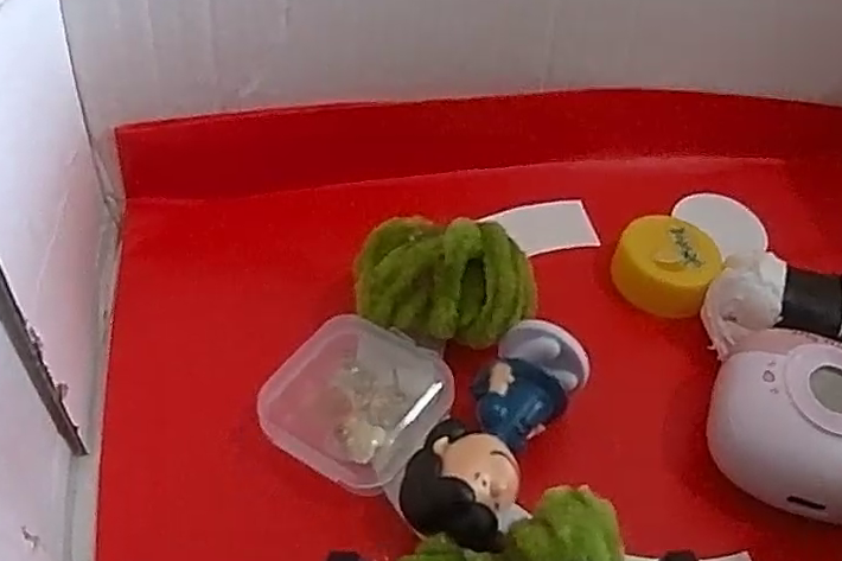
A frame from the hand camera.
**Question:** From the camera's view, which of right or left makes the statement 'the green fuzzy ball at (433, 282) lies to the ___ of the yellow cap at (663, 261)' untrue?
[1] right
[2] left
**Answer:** 1

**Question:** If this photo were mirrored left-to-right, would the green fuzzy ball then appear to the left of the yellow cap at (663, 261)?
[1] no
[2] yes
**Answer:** 1

